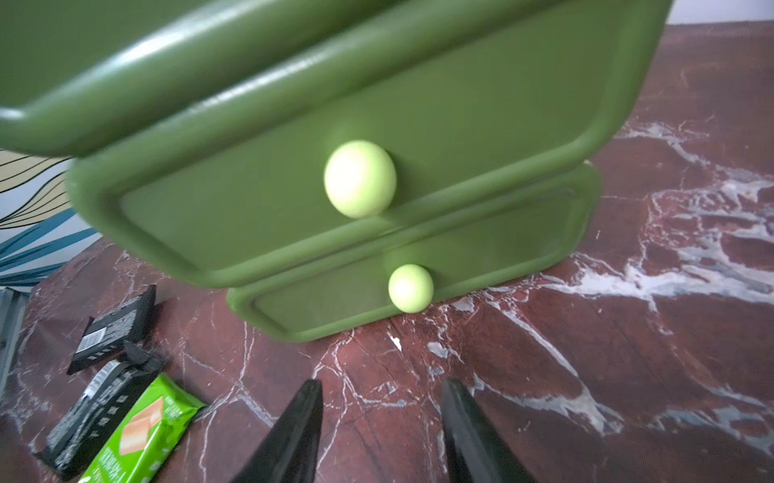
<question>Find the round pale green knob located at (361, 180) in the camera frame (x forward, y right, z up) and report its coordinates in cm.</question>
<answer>(8.6, -0.6, 1.7)</answer>
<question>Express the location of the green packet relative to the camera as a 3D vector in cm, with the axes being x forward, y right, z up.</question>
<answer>(17.1, -14.9, -11.9)</answer>
